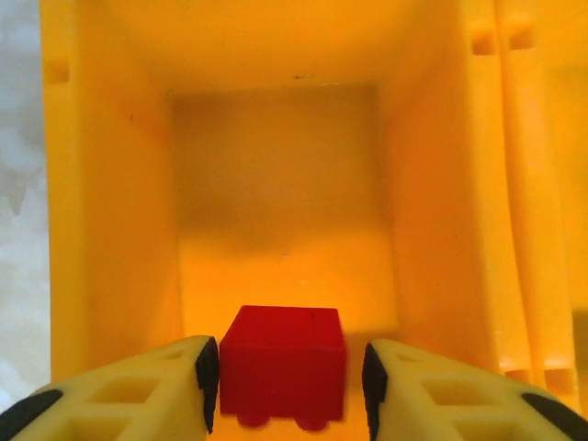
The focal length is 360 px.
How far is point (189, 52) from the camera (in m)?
0.131
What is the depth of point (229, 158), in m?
0.168
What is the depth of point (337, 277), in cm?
16.6
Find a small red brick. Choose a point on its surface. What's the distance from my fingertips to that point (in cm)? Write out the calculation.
Where the fingertips would meet: pixel (291, 355), depth ≈ 9.4 cm
Small red brick: pixel (283, 366), depth ≈ 8.7 cm
Ahead = object depth - fingertip depth = 8.7 - 9.4 = -0.7 cm
Right of the fingertips ≈ -0.2 cm
Down from the fingertips ≈ 0.0 cm
Total distance = √(ahead² + right² + down²) = √((-0.7)² + (-0.2)² + 0.0²) = 0.7 cm
